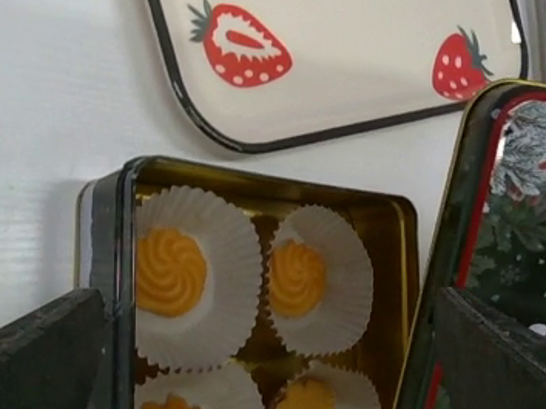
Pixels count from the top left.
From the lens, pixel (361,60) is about 39.5 centimetres away.
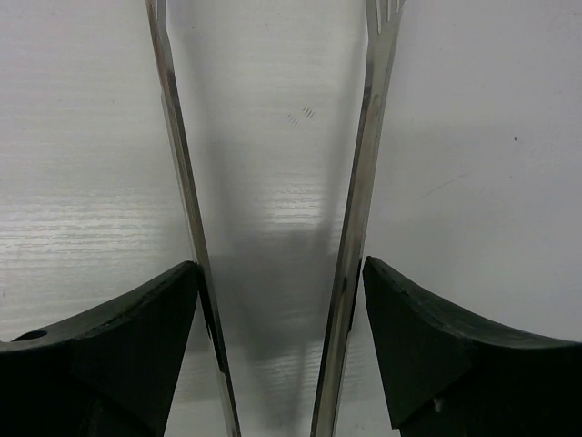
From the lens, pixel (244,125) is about 15.2 centimetres away.
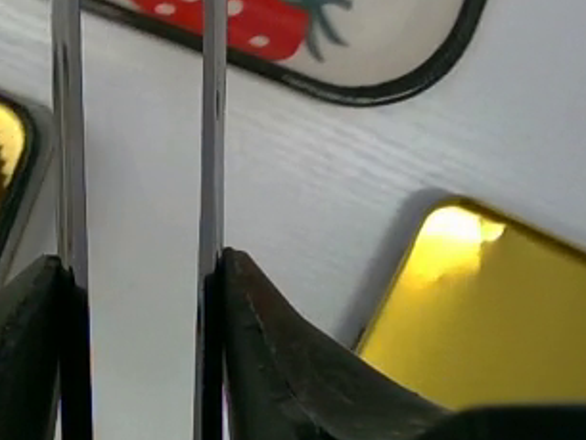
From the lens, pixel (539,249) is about 31.1 centimetres away.
